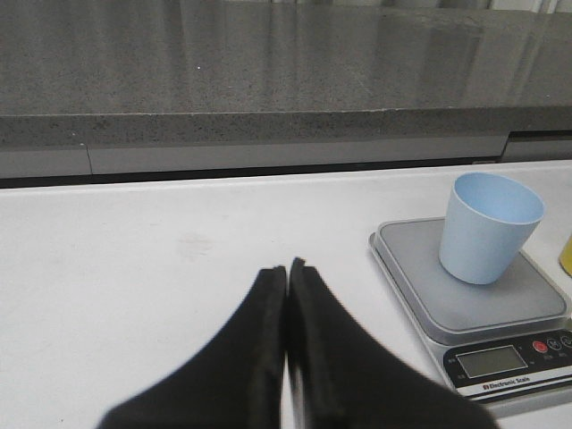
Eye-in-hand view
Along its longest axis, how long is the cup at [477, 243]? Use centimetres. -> approx. 10.0 centimetres
